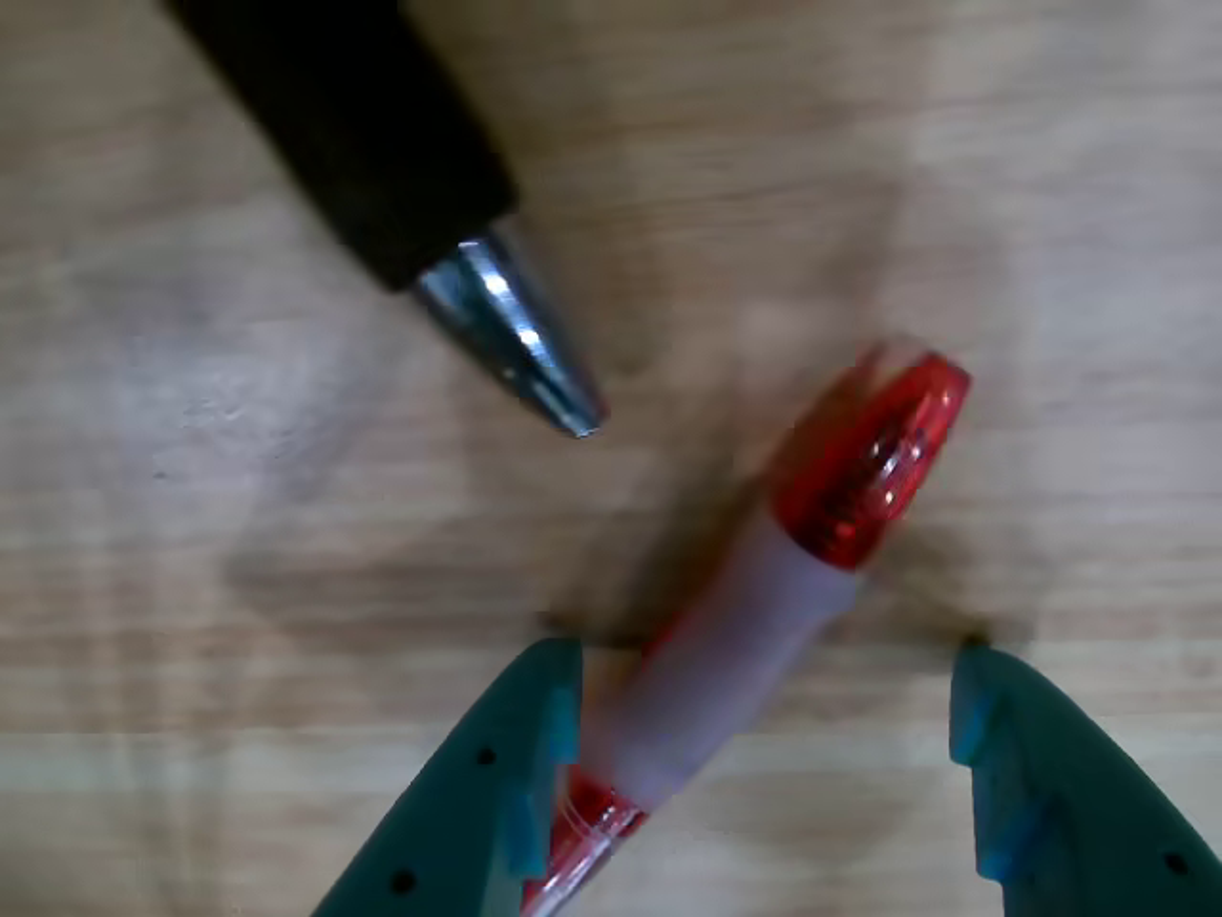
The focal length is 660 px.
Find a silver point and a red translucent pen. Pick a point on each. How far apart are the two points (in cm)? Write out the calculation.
Silver point: pixel (506, 325), depth ≈ 9.9 cm
Red translucent pen: pixel (858, 469), depth ≈ 10.1 cm
Difference in the image plane ≈ 5.7 cm
Depth difference = 10.1 - 9.9 = 0.2 cm
Total distance = √(difference in the image plane² + depth difference²) = √(5.7² + 0.2²) = 5.7 cm
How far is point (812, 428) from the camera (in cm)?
10.8
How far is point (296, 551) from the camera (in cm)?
12.6
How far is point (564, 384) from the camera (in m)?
0.104
